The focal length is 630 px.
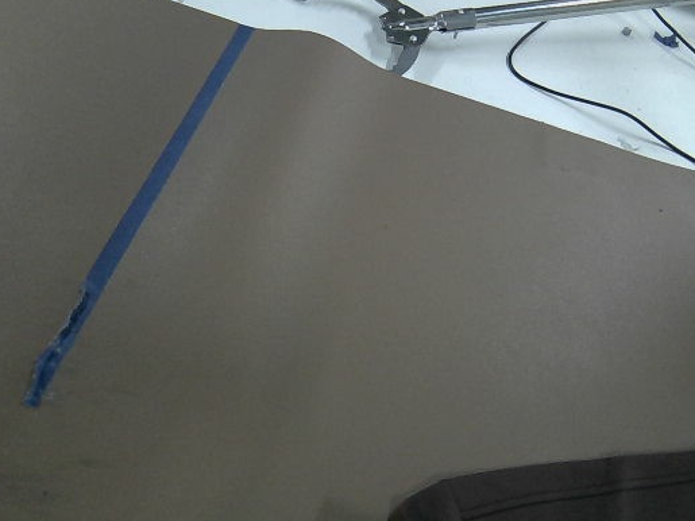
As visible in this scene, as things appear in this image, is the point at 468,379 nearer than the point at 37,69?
Yes

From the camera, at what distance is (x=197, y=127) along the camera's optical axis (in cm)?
35.0

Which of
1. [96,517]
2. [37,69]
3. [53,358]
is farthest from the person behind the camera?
[37,69]

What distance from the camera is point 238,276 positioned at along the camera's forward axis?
0.308 m

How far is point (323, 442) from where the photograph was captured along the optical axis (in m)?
0.274

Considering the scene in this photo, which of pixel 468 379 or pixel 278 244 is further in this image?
pixel 278 244

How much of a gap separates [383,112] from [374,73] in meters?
0.033

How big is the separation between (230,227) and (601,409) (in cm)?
20.4

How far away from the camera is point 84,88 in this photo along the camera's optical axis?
35.2 cm

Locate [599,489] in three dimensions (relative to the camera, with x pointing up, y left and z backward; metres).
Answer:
(-0.103, -0.114, -0.281)

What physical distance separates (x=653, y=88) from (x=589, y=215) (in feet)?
1.032

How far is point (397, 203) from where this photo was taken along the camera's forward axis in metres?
0.345

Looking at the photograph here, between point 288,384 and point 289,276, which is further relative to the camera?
point 289,276

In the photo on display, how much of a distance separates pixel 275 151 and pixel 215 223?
57 millimetres

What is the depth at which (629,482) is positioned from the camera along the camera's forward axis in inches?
11.21

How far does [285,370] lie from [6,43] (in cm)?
24.9

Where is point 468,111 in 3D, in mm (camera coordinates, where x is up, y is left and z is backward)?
(94, -76, -389)

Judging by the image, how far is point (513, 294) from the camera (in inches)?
12.84

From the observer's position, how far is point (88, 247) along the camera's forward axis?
0.304m

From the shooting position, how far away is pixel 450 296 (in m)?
0.320

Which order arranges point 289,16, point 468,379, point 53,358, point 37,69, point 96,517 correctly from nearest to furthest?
point 96,517 → point 53,358 → point 468,379 → point 37,69 → point 289,16

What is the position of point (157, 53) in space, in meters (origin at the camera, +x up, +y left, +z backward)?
(0.123, 0.112, -0.374)

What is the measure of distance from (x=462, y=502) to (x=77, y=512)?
154 millimetres
